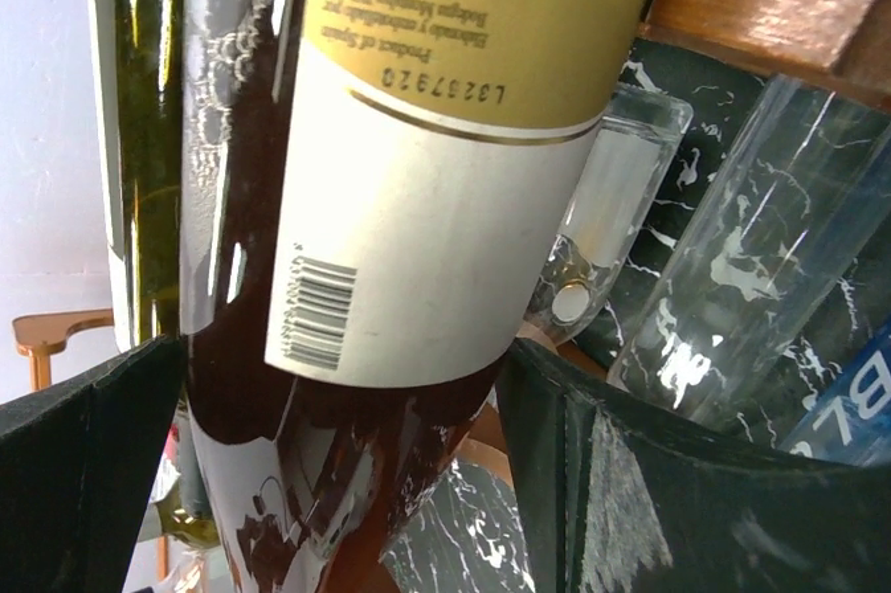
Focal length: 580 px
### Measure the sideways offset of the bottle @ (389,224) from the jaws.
0.010 meters right

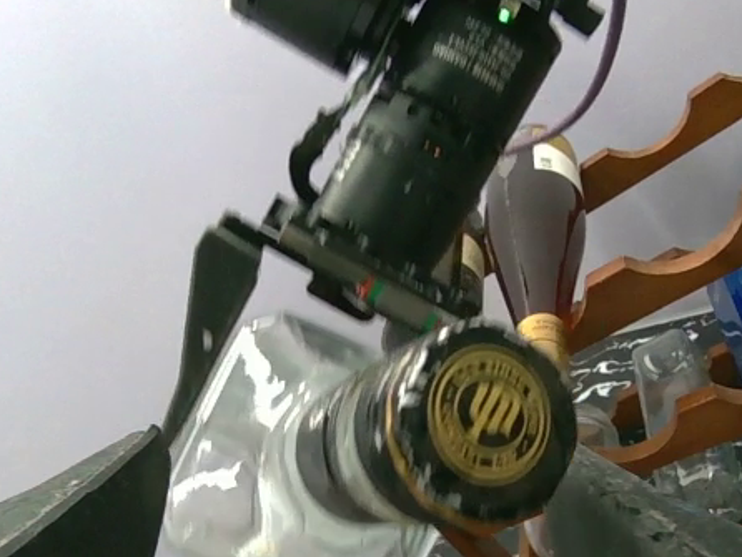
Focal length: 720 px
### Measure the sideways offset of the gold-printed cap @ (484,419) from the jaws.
0.021 meters right

